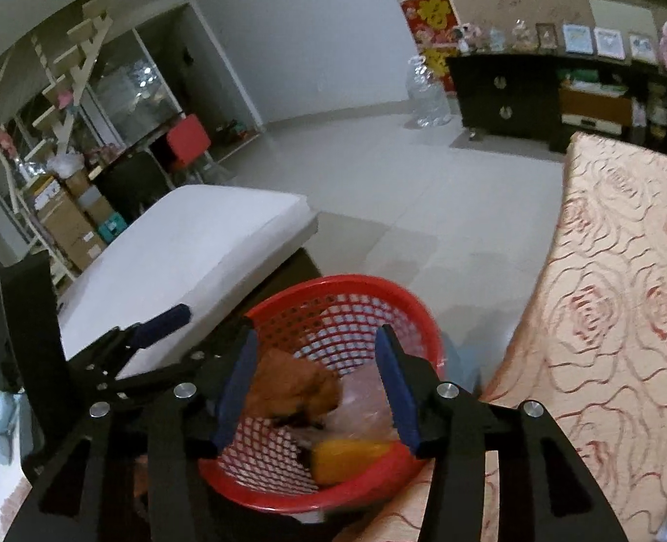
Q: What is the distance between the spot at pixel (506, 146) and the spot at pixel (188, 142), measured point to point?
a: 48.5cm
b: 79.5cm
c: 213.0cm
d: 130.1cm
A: c
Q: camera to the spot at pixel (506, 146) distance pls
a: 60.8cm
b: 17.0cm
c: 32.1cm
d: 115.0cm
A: d
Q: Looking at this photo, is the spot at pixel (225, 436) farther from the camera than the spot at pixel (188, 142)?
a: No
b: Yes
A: a
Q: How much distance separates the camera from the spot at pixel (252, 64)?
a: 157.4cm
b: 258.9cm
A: b
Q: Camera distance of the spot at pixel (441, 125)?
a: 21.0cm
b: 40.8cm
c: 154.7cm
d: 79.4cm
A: c
